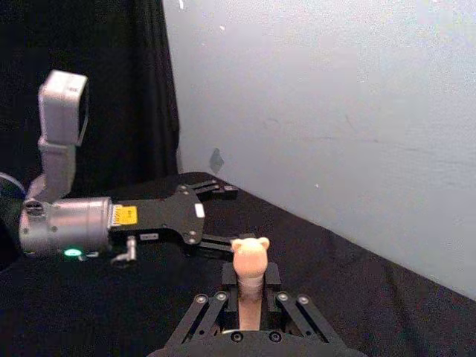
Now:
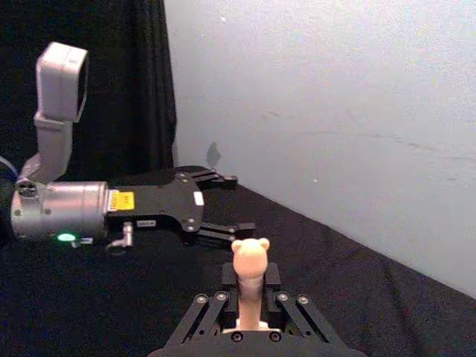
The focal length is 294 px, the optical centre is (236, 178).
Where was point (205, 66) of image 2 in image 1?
[206, 74]
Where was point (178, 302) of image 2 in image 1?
[182, 311]
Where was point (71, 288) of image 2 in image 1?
[79, 299]
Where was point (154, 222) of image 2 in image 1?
[156, 235]
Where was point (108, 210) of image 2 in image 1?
[112, 225]
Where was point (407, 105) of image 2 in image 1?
[404, 110]
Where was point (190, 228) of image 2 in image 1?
[192, 241]
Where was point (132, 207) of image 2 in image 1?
[134, 221]
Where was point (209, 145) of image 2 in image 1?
[212, 151]
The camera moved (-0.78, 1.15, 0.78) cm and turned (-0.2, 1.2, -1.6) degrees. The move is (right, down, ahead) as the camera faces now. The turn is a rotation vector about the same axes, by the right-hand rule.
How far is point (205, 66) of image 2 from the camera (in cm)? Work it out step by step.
Same point in image 1: (206, 74)
Lens distortion: small
Corrected for the turn = (206, 74) rotated by (0.2, -1.2, 1.6) degrees = (203, 72)
Disparity in y = 72 − 66 = 6 px, too small to triangulate
Depth by eye ≈ 73.9 cm
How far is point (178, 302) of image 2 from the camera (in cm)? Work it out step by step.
Same point in image 1: (182, 311)
Lens distortion: small
Corrected for the turn = (182, 311) rotated by (0.2, -1.2, 1.6) degrees = (172, 309)
Disparity in y = 309 − 302 = 7 px, too small to triangulate
Depth by eye ≈ 35.4 cm
